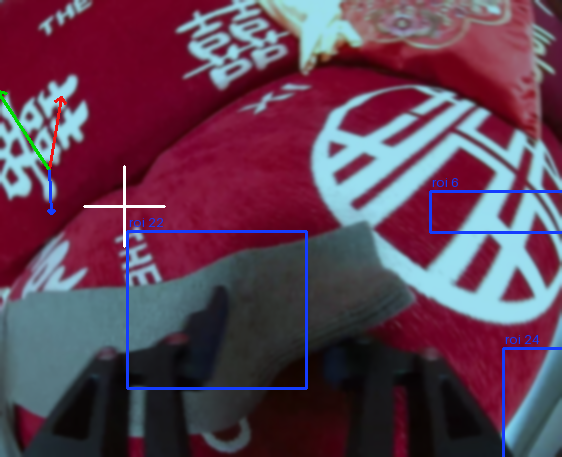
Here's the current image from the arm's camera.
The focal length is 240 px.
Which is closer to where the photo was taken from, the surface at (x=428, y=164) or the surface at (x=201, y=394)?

The surface at (x=201, y=394).

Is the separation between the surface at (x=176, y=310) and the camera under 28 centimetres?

Yes.

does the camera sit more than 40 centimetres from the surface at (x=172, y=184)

No.

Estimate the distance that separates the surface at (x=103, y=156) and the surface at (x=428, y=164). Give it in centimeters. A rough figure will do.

Approx. 38 centimetres.

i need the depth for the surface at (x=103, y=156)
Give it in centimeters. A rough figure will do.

Approx. 27 centimetres.

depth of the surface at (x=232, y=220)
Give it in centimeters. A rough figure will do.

Approx. 19 centimetres.

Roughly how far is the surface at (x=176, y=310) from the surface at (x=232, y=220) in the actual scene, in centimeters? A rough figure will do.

Approx. 8 centimetres.

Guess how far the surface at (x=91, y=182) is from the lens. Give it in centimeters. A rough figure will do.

Approx. 27 centimetres.

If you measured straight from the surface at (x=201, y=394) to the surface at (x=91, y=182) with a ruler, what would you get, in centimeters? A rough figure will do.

Approx. 33 centimetres.

